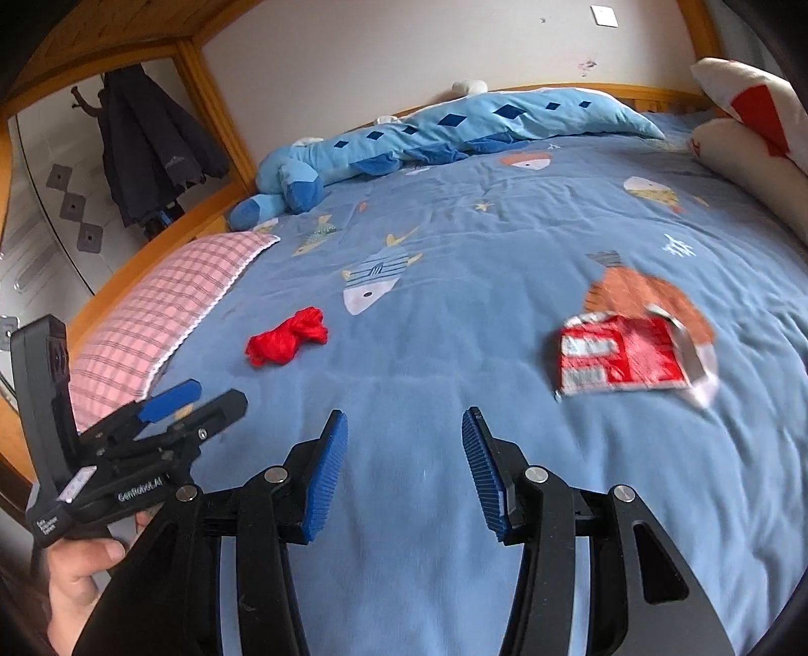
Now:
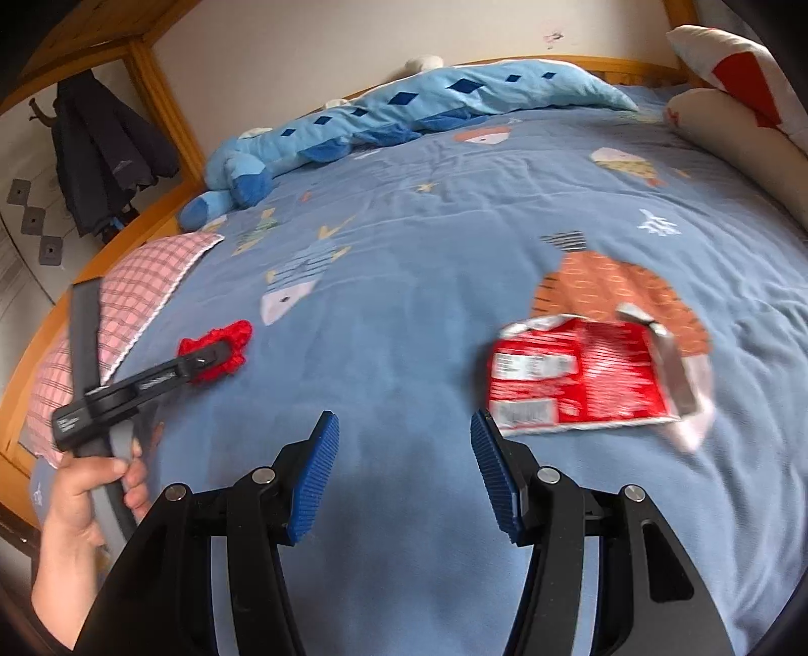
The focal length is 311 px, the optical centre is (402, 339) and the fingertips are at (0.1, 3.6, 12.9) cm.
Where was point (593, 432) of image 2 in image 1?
[632, 393]
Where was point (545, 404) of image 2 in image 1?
[599, 372]
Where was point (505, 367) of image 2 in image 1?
[570, 346]
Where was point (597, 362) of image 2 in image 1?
[633, 345]
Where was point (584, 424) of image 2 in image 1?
[627, 385]
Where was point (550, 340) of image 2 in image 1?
[599, 330]
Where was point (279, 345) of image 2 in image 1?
[367, 331]
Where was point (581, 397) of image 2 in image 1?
[624, 368]
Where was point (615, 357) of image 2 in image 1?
[646, 342]
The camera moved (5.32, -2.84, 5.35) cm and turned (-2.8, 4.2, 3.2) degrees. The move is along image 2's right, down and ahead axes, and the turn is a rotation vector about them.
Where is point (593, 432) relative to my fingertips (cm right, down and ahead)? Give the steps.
Match in image 1: (632, 393)
Lens distortion: too large to triangulate
Depth by eye ~ 13.3 cm
Right of the camera ~ 9.8 cm
Down from the camera ~ 4.8 cm
Offset = (right, down, depth) - fingertips = (9.8, 4.8, 13.3) - (0.1, 3.6, 12.9) = (9.7, 1.2, 0.4) cm
Between the fingers? no
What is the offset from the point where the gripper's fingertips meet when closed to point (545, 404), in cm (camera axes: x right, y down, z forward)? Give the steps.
Match in image 1: (599, 372)
Lens distortion: noticeable, but triangulation still works here
Corrected for the turn = (599, 372) rotated by (2.8, -4.2, -3.2) degrees = (569, 346)
Disparity in y = 346 - 404 = -58 px
Pixels from centre = 346 - 339 = 7 px
Depth = (focal length * move down - pixels from centre * move ahead) / disparity = (311 * (-2.84) - 7 * 5.35) / (-58) = (-883.24 - 37.45) / (-58) = -920.69 / (-58) = 15.9 cm
Right of the camera ~ 8.0 cm
Down from the camera ~ 3.6 cm
Offset = (right, down, depth) - fingertips = (8.0, 3.6, 15.9) - (0.1, 3.6, 12.9) = (7.9, 0.0, 3.0) cm
Between the fingers? no
